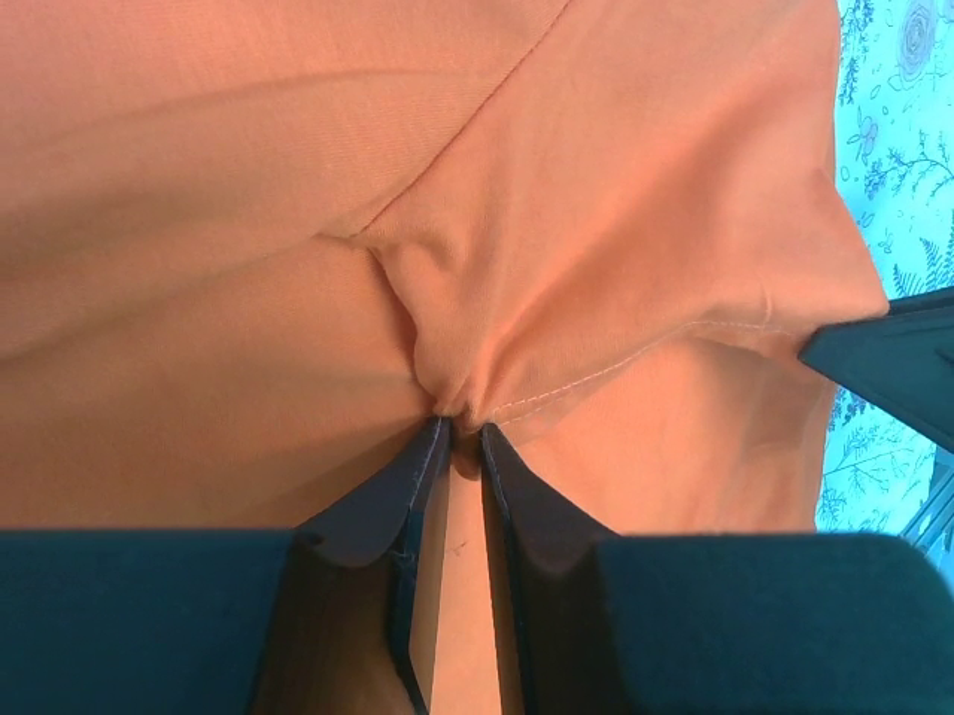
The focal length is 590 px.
distance from camera to the floral cloth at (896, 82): 10.1 inches
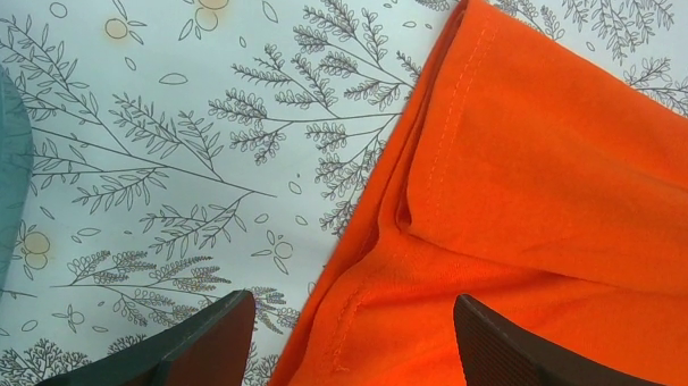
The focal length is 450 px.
distance from camera to the cloth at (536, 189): 8.5 inches
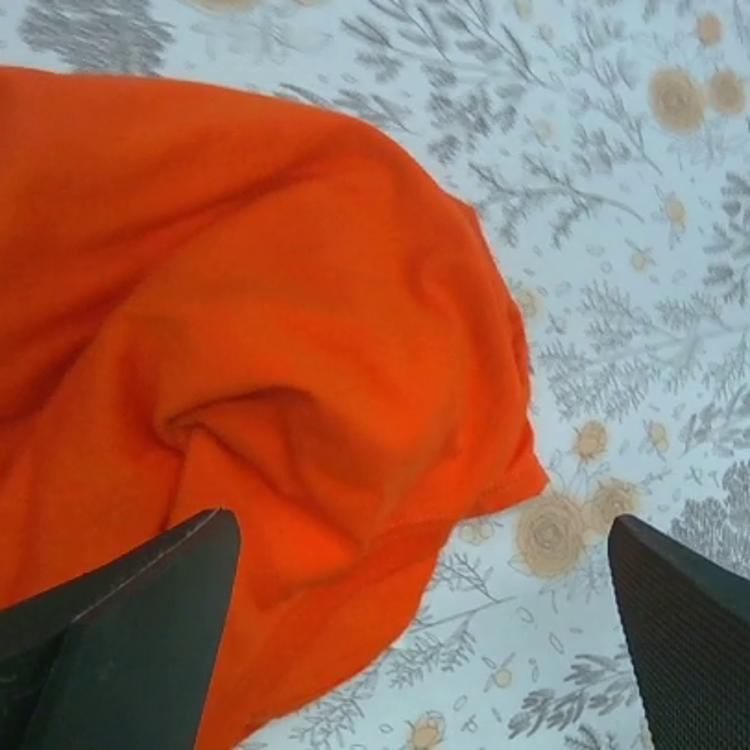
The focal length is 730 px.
distance from camera to the floral cloth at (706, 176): 16.9 inches
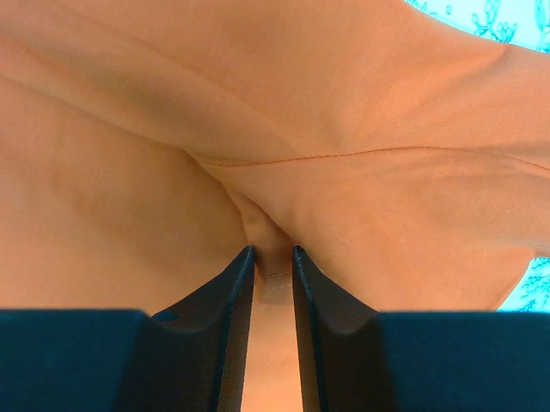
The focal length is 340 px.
distance from camera to the cloth at (176, 133): 4.8 inches
